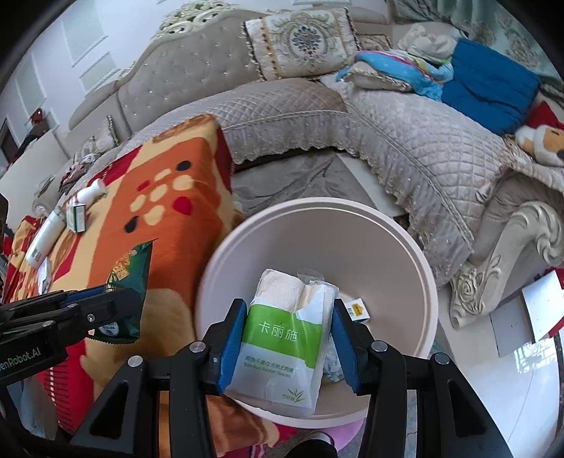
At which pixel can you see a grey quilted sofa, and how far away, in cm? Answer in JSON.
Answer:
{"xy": [405, 141], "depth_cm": 52.1}

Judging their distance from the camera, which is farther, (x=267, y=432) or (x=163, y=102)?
(x=163, y=102)

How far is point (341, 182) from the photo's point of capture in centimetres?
92.8

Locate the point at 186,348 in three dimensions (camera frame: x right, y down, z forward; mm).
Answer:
(-38, 38, 72)

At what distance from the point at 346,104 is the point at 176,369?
45.40 inches

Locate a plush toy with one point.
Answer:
(543, 141)

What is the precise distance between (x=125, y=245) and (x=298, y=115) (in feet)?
3.13

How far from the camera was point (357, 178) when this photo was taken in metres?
0.93

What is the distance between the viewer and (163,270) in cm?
18.0

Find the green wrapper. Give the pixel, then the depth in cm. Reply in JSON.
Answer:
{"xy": [129, 282], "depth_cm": 12.2}

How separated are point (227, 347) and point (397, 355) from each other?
0.217ft

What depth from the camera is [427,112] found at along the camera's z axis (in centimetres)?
45.7

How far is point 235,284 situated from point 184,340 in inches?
5.19

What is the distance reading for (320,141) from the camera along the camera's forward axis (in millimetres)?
1007

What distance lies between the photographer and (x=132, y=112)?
44.19 inches

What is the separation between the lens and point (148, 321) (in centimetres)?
14.9

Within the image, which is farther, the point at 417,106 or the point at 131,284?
the point at 417,106

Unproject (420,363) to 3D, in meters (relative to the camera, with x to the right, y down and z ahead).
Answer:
(0.054, 0.045, 0.066)

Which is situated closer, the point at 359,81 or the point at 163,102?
the point at 359,81

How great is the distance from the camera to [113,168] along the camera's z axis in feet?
1.43
